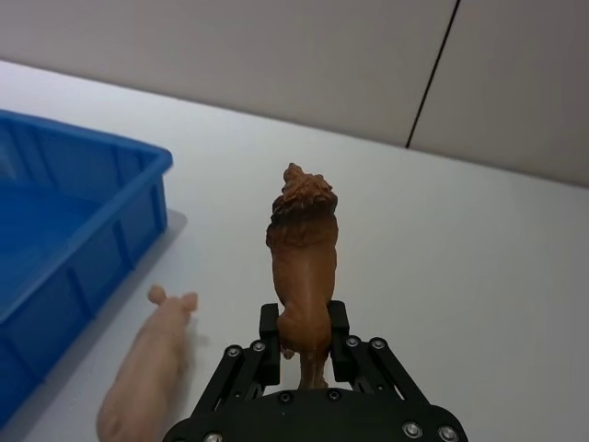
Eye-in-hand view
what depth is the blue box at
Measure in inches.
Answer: 8.4 inches
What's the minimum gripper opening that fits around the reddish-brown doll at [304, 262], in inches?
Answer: 1.1 inches
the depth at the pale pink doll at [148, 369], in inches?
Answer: 7.1 inches
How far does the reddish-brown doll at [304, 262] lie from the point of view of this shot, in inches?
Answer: 6.4 inches
